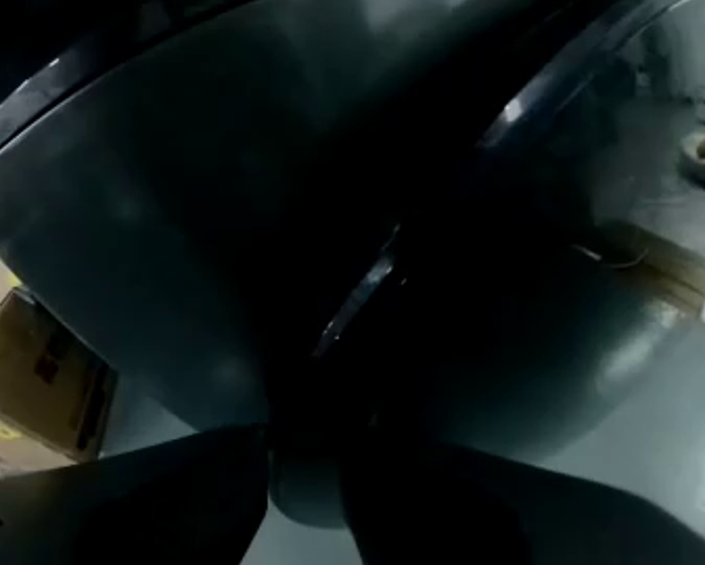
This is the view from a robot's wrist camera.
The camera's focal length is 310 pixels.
Q1. What distance is pixel (38, 321) from the camera at? A rough figure will do.
A1. About 63 centimetres.

Q2. Is pixel (36, 310) less than 50 centimetres from the camera? (yes/no)
A2. No.

Q3. Calculate the distance from pixel (49, 459) to pixel (36, 310). A rough figure will do.
A3. About 43 centimetres.

Q4. Find the distance between pixel (38, 321) and pixel (42, 396). A rough figure will do.
A4. About 21 centimetres.

Q5. What distance separates pixel (42, 396) from the camera? A rough figure will do.
A5. About 58 centimetres.

Q6. Give me the range from the camera to pixel (49, 459). A rough figure will do.
A6. About 59 centimetres.

Q7. Please tell me the depth of pixel (40, 450) as seen from the camera. A rough figure will do.
A7. About 55 centimetres.

